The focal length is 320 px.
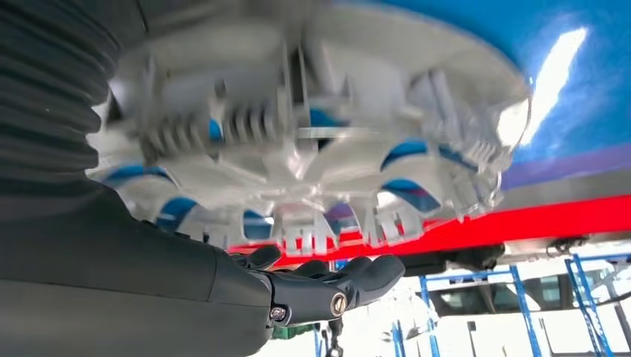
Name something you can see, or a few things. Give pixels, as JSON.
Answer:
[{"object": "ribbed wheel cover", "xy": [312, 141]}]

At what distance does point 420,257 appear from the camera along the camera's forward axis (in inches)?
47.56
